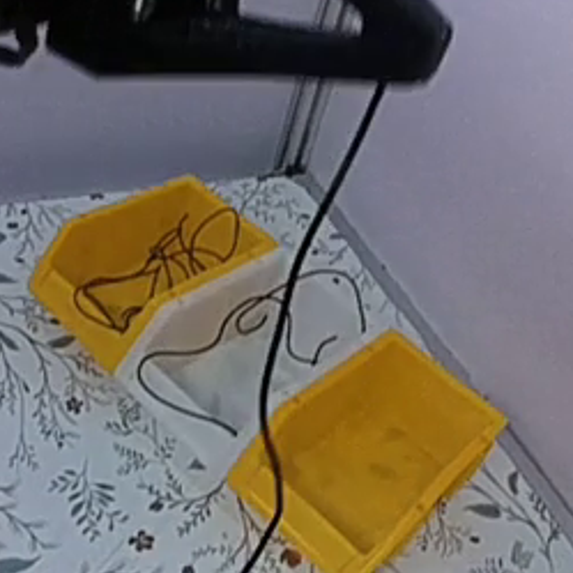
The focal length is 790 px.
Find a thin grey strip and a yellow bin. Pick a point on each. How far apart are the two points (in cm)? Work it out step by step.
Thin grey strip: pixel (569, 521), depth ≈ 64.1 cm
Yellow bin: pixel (385, 436), depth ≈ 63.8 cm
Difference across the image ≈ 18.2 cm
Depth difference = 64.1 - 63.8 = 0.3 cm
Distance = √(difference across the image² + depth difference²) = √(18.2² + 0.3²) = 18.2 cm
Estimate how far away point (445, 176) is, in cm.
74.0
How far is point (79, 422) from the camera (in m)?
0.575
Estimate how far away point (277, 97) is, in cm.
88.6
